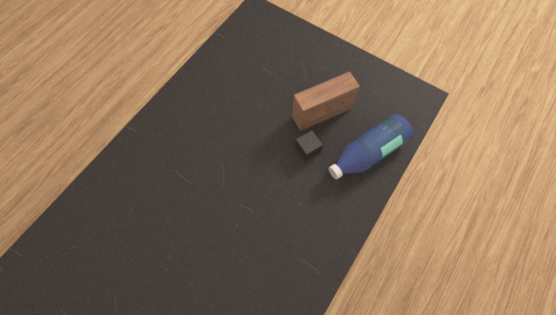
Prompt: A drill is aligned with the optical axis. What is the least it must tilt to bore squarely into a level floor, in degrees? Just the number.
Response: 22

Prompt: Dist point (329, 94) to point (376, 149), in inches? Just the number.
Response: 5.9

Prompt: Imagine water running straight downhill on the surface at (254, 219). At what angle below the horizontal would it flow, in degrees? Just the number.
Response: 0

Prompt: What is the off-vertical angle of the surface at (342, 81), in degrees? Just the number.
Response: 90

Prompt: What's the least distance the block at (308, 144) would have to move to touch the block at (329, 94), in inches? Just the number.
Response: 1.0

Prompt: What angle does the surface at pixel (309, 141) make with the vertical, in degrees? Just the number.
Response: 90

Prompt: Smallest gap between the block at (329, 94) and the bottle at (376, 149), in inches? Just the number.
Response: 3.1

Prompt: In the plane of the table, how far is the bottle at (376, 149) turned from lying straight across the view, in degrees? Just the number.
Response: 34

